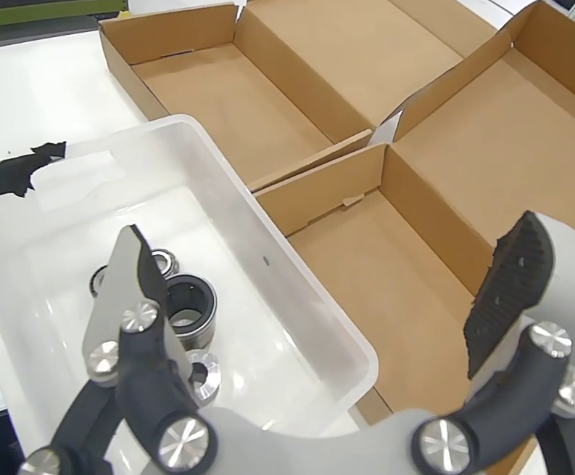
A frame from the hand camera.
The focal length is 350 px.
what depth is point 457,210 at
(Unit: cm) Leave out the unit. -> 37.6
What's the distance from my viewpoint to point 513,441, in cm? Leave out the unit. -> 6.0
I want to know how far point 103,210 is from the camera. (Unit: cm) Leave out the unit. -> 38.3
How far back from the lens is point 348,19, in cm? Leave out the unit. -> 50.2
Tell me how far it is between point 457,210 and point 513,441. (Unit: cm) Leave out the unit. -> 35.7
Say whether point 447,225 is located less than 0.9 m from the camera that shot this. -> yes
